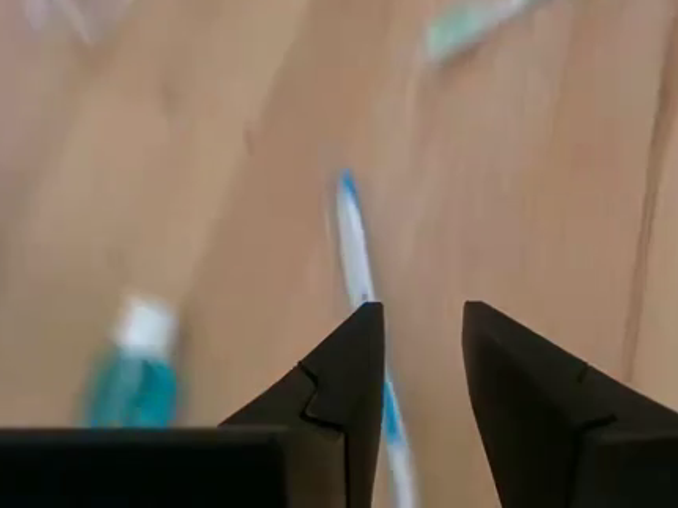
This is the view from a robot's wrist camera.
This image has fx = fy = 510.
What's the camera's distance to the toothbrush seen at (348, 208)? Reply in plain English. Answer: It's 22.6cm away.
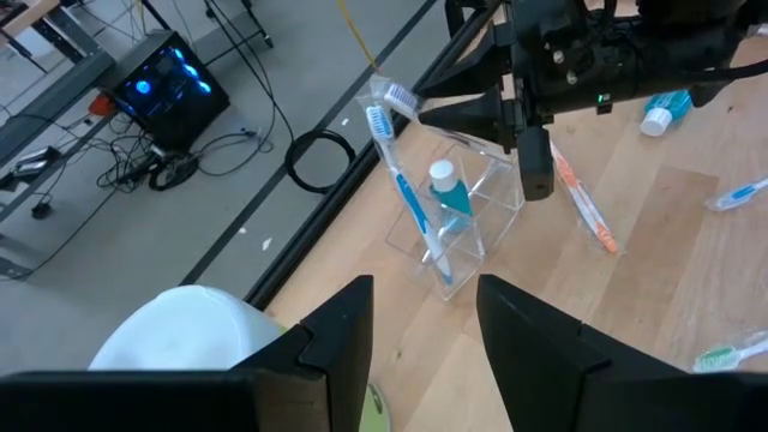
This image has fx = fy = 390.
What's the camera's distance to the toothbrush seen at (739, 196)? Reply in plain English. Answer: It's 33.8cm away.
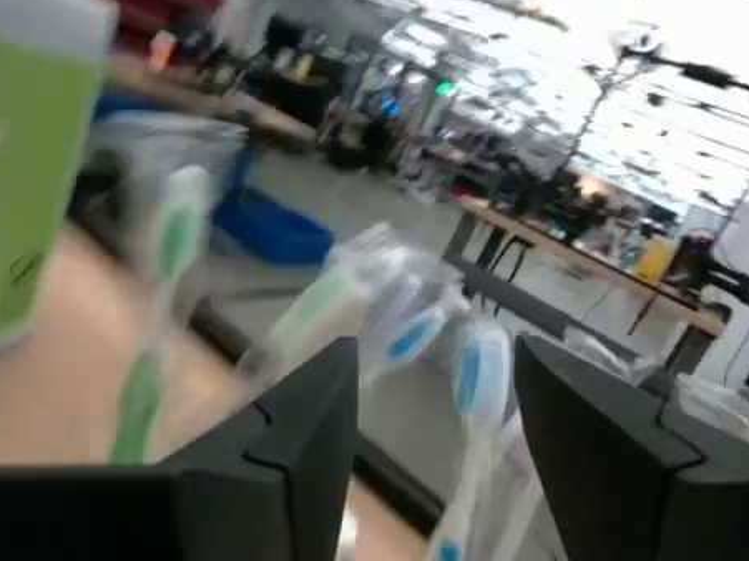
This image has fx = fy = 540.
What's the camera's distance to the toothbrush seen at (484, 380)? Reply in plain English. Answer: It's 16.1cm away.
